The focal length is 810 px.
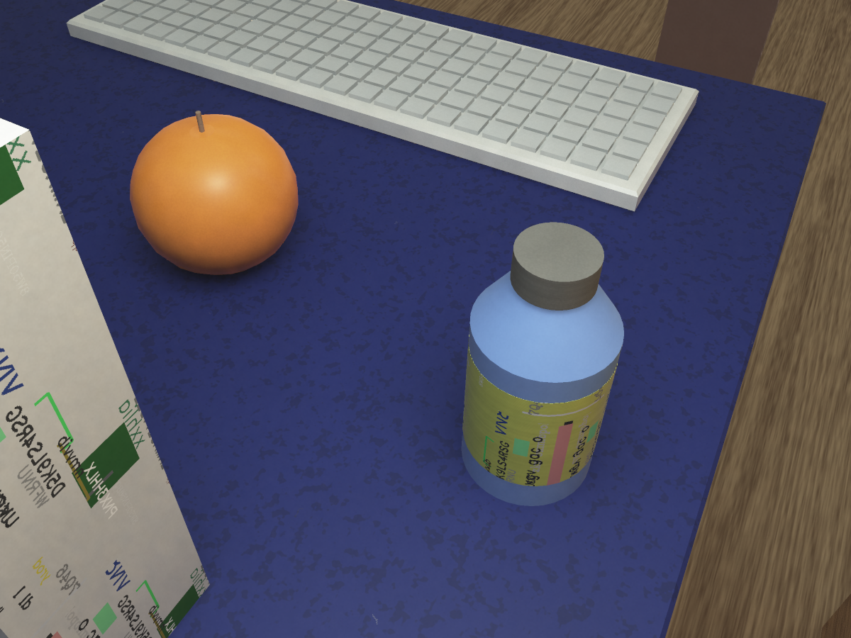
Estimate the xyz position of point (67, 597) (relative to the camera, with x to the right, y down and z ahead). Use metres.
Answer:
(-0.102, 0.079, 0.232)

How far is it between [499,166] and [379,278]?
117 mm

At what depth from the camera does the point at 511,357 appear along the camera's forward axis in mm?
278

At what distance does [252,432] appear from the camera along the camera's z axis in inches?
14.07

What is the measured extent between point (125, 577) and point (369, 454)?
121 mm

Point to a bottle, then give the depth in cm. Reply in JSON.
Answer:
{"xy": [540, 368], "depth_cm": 27.5}

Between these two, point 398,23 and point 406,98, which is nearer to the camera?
point 406,98

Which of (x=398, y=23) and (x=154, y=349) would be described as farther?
(x=398, y=23)

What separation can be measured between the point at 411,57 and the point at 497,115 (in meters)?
0.086

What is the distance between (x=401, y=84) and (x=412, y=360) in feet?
0.739

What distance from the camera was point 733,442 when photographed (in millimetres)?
1135

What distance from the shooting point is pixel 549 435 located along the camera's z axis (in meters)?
0.298

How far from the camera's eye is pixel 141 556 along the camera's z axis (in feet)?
0.847

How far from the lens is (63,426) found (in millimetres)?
204

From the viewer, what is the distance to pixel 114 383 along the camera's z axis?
21.6 centimetres

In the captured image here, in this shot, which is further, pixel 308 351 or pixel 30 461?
pixel 308 351

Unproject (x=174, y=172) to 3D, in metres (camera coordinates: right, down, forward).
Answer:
(-0.115, -0.067, 0.374)

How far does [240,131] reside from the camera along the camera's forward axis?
15.36 inches
